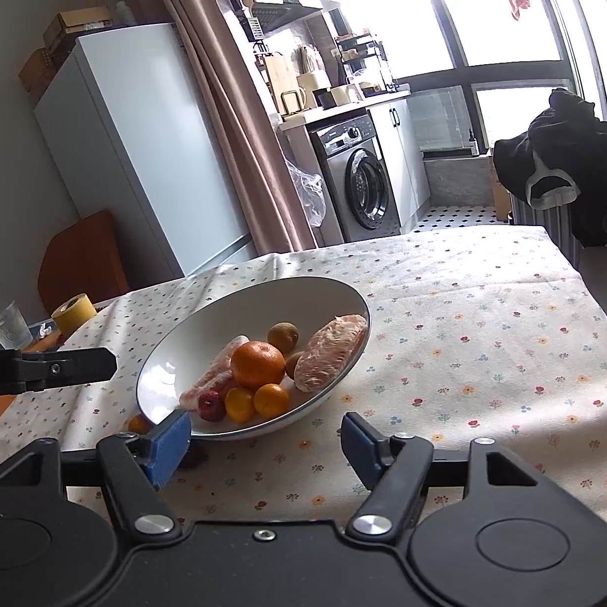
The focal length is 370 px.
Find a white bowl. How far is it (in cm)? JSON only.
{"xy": [307, 302], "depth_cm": 35.7}
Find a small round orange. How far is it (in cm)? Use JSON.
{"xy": [238, 401], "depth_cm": 27.1}
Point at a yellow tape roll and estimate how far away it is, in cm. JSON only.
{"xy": [77, 308], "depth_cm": 61.0}
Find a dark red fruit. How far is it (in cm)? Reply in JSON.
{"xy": [210, 403], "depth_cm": 28.0}
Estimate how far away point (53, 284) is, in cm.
124.9
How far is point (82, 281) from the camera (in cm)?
119.3
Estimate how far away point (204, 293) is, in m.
0.509
